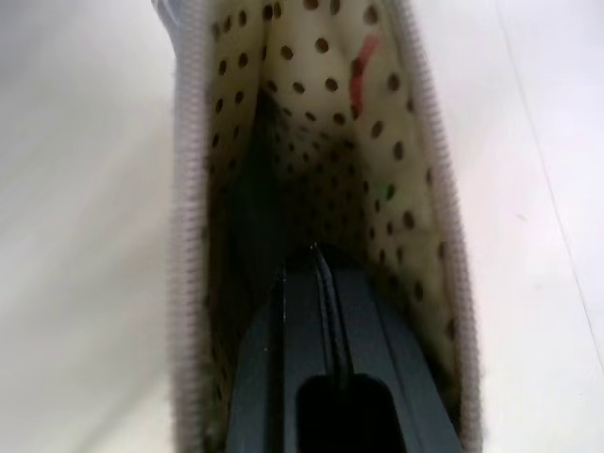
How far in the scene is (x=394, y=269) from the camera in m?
0.077

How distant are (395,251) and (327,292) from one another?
1.7cm

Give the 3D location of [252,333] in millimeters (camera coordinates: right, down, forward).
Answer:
(-8, 19, 67)

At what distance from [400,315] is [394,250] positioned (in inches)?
0.58

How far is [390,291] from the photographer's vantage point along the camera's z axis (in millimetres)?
78

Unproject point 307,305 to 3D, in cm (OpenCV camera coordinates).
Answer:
(0.2, 1.4, 6.8)

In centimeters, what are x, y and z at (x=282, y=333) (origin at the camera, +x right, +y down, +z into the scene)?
(-0.3, 1.9, 6.5)

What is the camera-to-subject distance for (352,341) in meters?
0.063

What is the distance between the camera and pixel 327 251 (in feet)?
0.252

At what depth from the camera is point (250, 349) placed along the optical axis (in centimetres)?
6.4

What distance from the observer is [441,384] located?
6.7 cm

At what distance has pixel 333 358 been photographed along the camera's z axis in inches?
2.39

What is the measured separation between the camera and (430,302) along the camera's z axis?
0.230ft

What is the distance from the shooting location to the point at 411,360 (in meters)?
0.062
